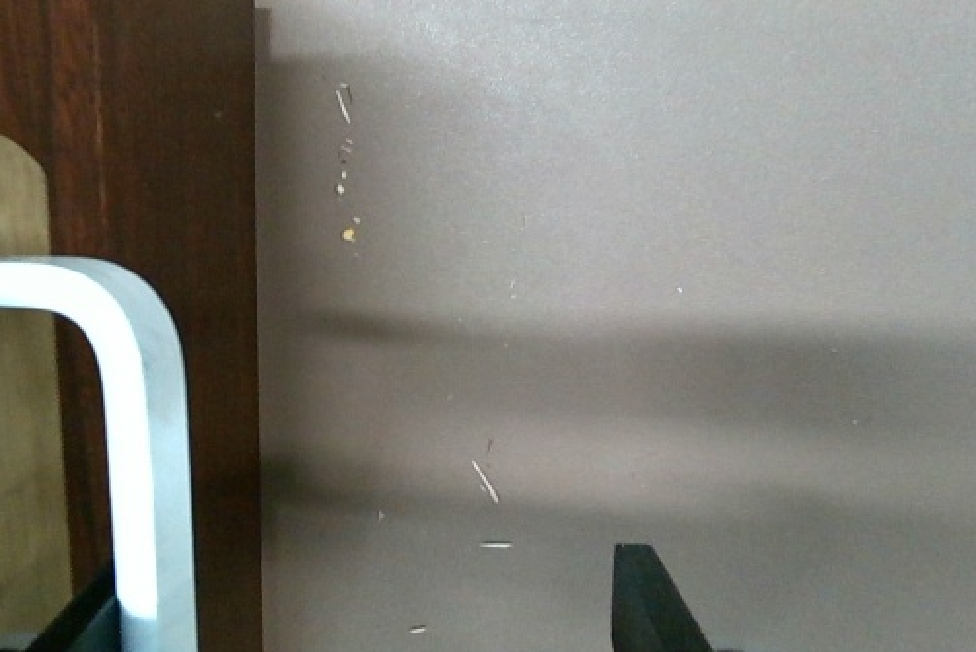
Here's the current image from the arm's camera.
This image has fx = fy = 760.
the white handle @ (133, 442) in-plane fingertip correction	4 cm left, 4 cm up
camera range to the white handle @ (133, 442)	12 cm
